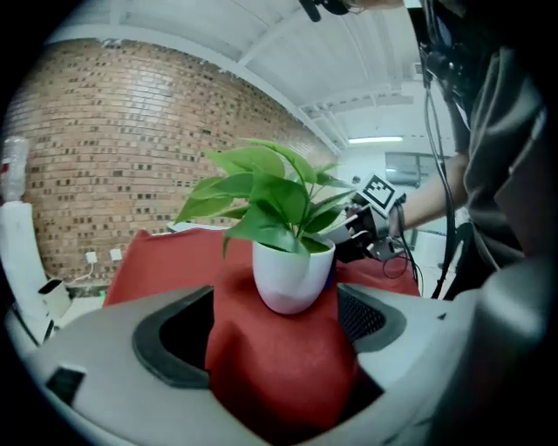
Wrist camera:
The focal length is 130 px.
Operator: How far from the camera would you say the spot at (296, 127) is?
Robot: 2.34 meters
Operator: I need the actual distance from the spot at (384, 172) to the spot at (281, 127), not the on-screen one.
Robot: 3.53 meters
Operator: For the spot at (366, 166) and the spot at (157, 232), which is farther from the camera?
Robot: The spot at (366, 166)
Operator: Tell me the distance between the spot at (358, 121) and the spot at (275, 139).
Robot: 2.51 meters
